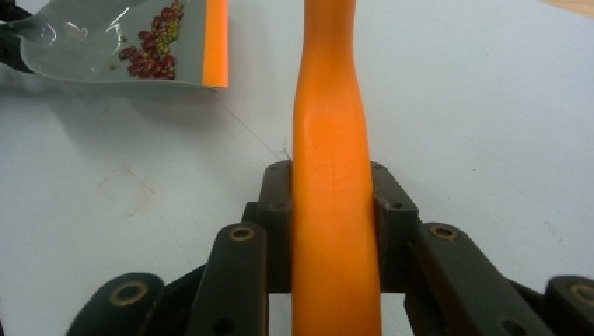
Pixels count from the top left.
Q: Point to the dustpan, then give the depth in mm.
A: (90, 42), 281 millimetres
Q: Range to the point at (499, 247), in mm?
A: 181
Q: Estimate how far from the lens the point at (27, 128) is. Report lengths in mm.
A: 272
